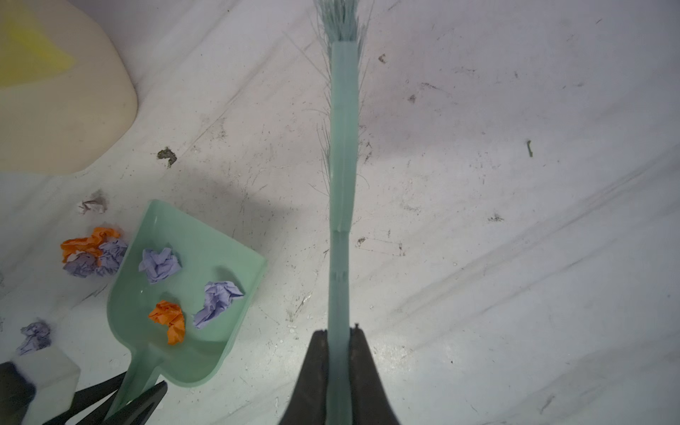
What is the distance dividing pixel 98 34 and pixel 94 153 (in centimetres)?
14.8

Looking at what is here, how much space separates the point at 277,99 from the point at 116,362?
0.403 metres

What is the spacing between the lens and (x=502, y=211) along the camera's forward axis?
240mm

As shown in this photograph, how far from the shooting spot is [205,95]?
0.317 meters

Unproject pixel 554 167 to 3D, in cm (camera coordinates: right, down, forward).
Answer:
(21.3, -3.5, 23.2)

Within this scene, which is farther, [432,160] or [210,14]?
[210,14]

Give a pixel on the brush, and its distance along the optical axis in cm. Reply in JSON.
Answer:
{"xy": [342, 147], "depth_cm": 8.5}

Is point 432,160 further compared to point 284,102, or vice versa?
point 284,102

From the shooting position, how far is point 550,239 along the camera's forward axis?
0.230 metres

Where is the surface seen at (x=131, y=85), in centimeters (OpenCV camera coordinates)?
(-28.6, -15.8, 33.4)

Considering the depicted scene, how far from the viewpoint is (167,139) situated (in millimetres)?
327

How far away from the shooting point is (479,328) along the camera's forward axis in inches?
9.44

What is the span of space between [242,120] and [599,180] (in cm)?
38.4

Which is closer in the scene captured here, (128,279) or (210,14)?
(128,279)

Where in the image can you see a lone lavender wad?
[34,336]

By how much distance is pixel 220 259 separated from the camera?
0.245 meters

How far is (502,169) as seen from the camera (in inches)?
9.49

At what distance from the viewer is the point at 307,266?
0.916 ft

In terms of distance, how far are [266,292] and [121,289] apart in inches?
5.74
